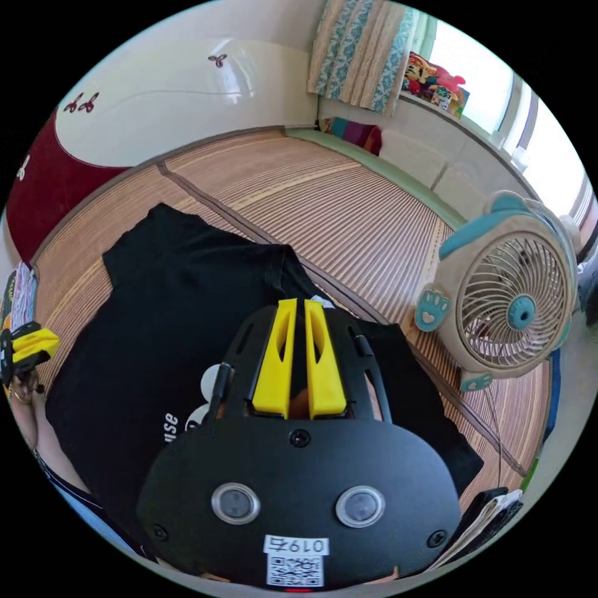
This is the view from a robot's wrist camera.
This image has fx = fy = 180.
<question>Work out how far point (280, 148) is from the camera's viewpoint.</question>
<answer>72.1 cm</answer>
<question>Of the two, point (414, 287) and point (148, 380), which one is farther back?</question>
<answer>point (414, 287)</answer>
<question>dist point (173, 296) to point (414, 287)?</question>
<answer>53.1 cm</answer>
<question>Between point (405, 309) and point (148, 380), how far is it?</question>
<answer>51.0 cm</answer>
